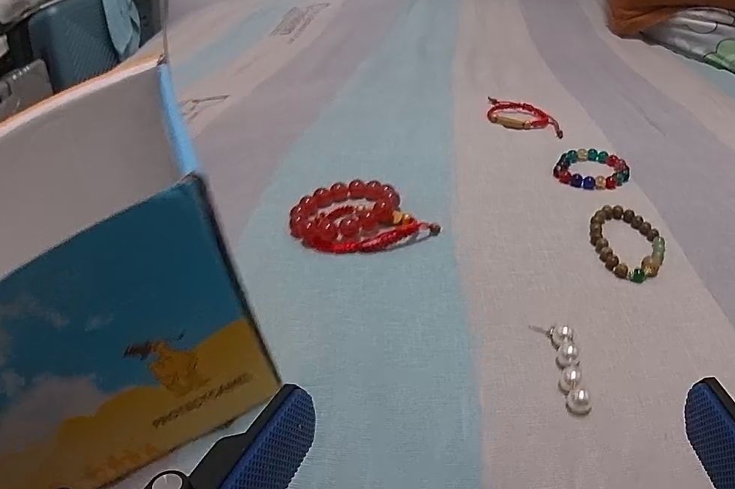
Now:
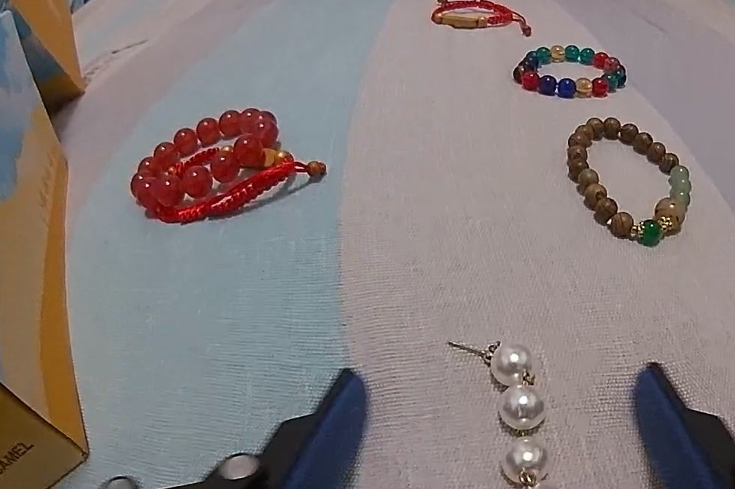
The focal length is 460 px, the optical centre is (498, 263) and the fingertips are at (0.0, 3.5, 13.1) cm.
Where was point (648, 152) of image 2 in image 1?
[640, 228]
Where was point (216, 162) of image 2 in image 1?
[362, 216]
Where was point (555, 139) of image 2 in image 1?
[582, 217]
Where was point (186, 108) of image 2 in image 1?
[319, 165]
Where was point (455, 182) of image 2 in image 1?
[523, 240]
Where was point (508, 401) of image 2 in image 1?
[562, 351]
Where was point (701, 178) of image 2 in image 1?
[672, 244]
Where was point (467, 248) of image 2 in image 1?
[534, 277]
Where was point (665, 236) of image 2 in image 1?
[647, 278]
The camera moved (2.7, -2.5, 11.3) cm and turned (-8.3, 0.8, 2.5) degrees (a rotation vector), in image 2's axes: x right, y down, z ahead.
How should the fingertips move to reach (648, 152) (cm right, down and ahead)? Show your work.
In image 1: (640, 228)
Lens distortion: small
Corrected for the turn = (640, 228) rotated by (8.3, -0.8, -2.5) degrees = (633, 154)
Disparity in x = 633 - 648 = -15 px
Pixels from centre = 633 - 498 = 135 px
Depth = (focal length * move right - pixels from centre * move ahead) / disparity = (460 * 2.7 - 135 * 11.3) / (-15) = (1242 - 1525.5) / (-15) = -283.5 / (-15) = 18.9 cm
Right of the camera: about 6.6 cm
Down from the camera: about -4.9 cm
Offset = (right, down, depth) - fingertips = (6.6, -4.9, 18.9) - (0.0, 3.5, 13.1) = (6.6, -8.4, 5.8) cm
If I closed now, would that point be between the fingertips? no
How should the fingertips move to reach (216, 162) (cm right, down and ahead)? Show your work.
In image 1: (362, 216)
Lens distortion: too large to triangulate
Depth by eye: about 16.6 cm
Right of the camera: about -12.0 cm
Down from the camera: about -4.3 cm
Offset = (right, down, depth) - fingertips = (-12.0, -4.3, 16.6) - (0.0, 3.5, 13.1) = (-12.0, -7.8, 3.5) cm
If I closed now, would that point be between the fingertips? no
